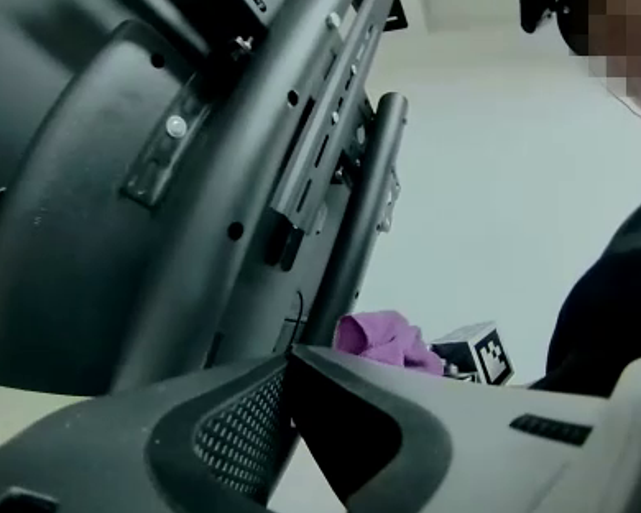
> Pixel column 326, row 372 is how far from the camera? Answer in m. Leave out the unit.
0.090
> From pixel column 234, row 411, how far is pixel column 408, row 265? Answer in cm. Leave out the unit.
95.2
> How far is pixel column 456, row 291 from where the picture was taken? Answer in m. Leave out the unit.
0.848
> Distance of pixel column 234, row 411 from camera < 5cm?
No.
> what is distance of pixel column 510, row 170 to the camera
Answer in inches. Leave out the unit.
32.4
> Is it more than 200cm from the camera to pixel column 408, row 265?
No.
